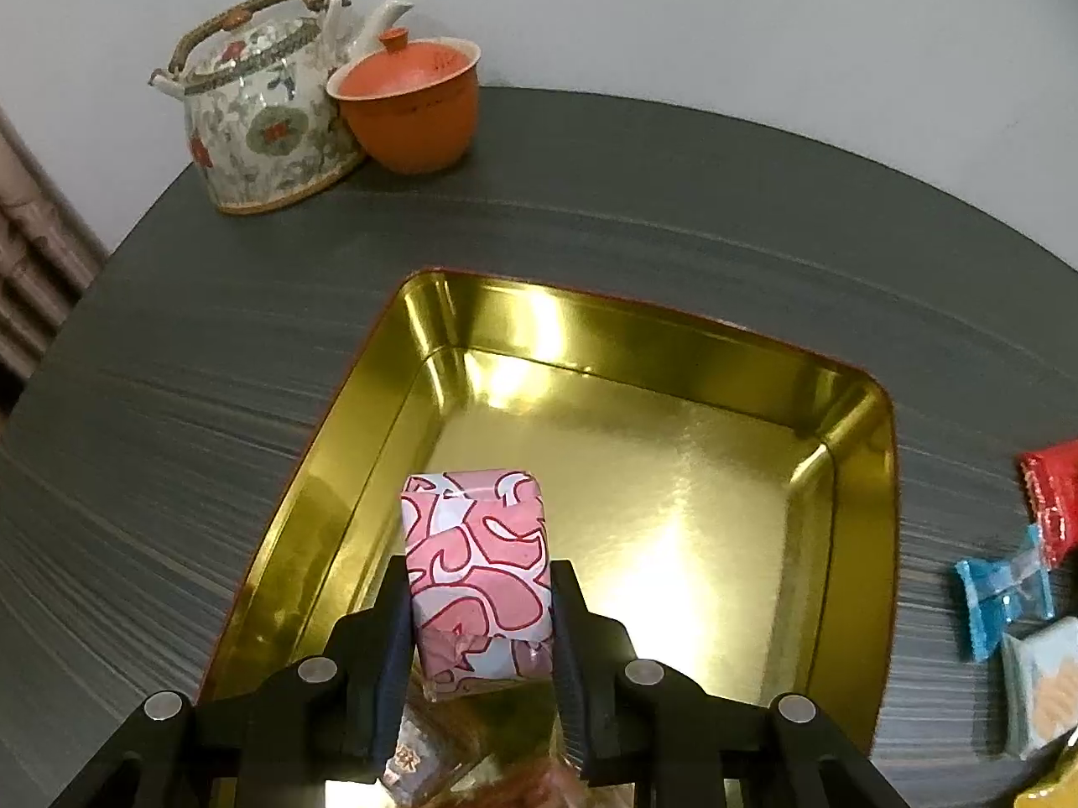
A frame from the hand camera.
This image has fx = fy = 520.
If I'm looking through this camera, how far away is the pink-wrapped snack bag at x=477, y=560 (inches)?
About 4.4 inches.
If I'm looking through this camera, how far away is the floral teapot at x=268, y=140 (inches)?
About 9.8 inches.
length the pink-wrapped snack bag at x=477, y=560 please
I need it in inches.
My estimate is 2.0 inches.
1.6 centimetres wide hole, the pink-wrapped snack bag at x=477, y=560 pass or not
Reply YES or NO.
NO.
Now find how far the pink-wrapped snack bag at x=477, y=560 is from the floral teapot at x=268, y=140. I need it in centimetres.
About 27.3 centimetres apart.
